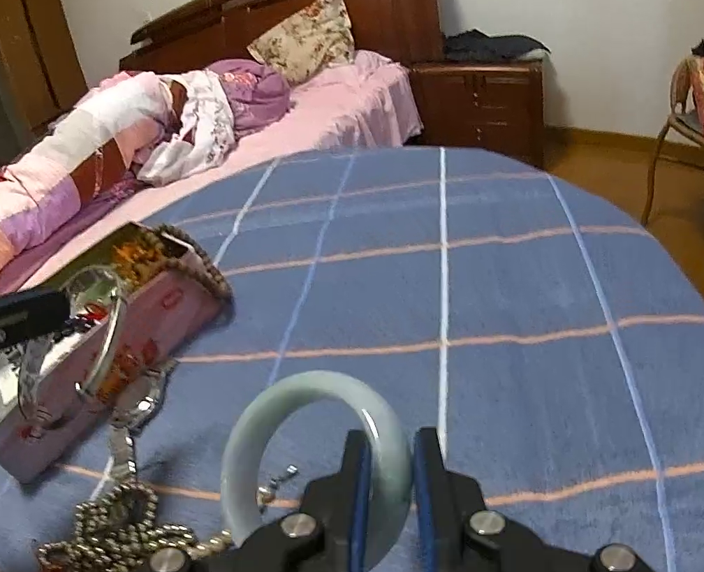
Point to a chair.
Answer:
[681,86]

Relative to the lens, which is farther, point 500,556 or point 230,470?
point 230,470

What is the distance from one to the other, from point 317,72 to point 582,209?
1.577 m

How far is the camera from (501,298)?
235mm

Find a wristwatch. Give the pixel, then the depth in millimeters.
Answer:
(141, 407), 226 millimeters

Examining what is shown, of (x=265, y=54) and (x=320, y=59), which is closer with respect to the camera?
(x=320, y=59)

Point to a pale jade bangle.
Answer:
(287, 407)

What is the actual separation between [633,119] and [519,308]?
2052 millimetres

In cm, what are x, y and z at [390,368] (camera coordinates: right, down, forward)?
(1.9, 4.2, 21.7)

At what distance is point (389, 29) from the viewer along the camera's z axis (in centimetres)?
161.6

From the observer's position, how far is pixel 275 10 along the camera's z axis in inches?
68.55

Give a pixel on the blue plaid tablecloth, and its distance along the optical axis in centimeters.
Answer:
(538,303), 22.3 centimeters

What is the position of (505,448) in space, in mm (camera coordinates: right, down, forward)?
(64, 67, 163)

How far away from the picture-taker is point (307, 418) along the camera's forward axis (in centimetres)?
20.4

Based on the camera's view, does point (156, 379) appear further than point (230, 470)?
Yes

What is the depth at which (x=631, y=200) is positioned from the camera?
135.3 centimetres

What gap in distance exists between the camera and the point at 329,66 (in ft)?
5.187

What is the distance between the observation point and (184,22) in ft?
6.557

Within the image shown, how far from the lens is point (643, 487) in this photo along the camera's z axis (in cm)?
12.2

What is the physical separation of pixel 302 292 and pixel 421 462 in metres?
0.197
